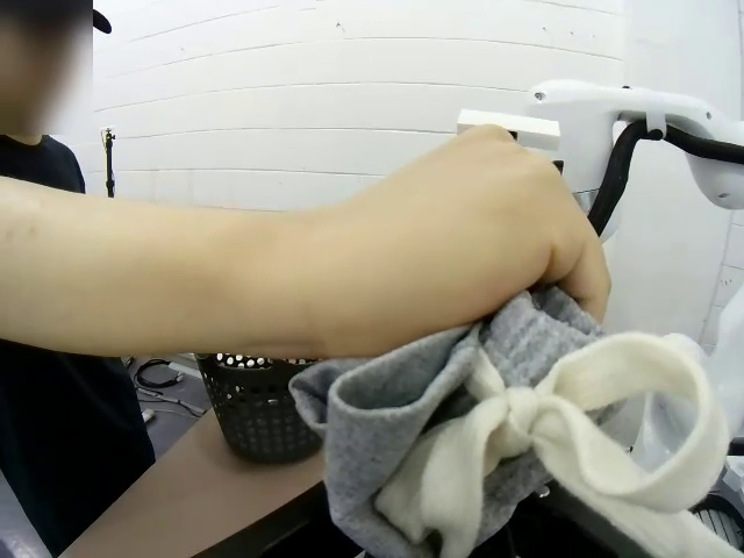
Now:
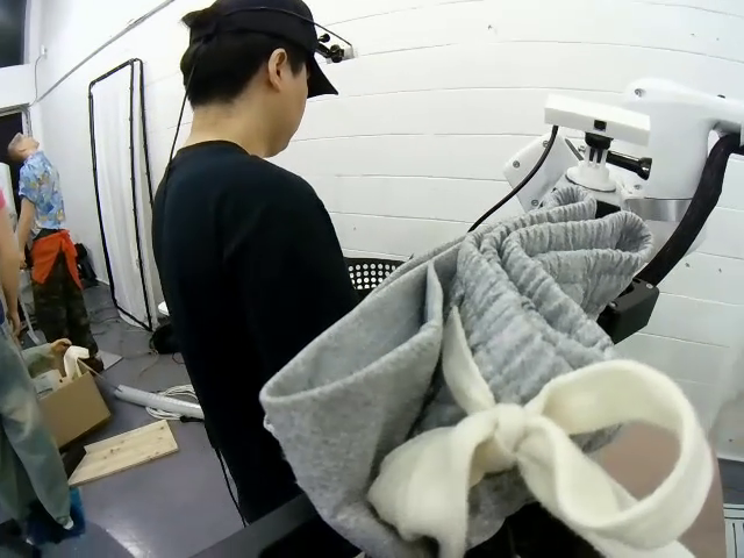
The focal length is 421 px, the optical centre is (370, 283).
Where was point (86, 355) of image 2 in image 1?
out of view
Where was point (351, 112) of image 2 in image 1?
[205, 107]
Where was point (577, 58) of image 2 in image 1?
[420, 54]
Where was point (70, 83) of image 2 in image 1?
out of view
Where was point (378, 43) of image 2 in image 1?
[234, 41]
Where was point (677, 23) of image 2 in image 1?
[528, 18]
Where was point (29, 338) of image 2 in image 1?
out of view
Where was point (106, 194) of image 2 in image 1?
out of view
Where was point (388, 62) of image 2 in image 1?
[242, 59]
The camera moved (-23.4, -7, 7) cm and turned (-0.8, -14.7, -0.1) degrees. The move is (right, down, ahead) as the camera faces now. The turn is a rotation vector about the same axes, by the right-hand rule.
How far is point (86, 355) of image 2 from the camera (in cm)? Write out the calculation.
Match in image 1: out of view, so can't triangulate
Estimated depth ≈ 221.7 cm
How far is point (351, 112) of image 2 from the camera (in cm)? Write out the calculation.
Match in image 1: (205, 107)
Lens distortion: too large to triangulate
Estimated depth ≈ 192.3 cm
